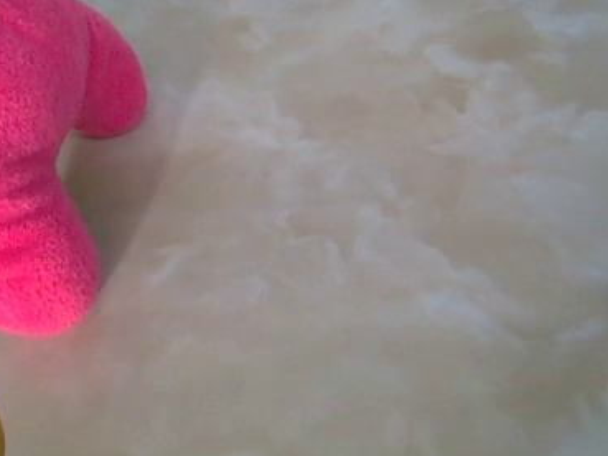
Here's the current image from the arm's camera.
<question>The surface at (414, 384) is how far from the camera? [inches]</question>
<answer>6.6 inches</answer>
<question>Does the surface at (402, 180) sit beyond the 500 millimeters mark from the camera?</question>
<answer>no</answer>
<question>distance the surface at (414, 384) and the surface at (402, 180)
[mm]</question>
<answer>72 millimeters</answer>
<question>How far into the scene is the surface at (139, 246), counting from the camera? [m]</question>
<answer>0.203 meters</answer>
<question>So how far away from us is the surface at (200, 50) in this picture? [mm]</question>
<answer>266 millimeters</answer>
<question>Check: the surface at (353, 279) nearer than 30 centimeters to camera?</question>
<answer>yes</answer>
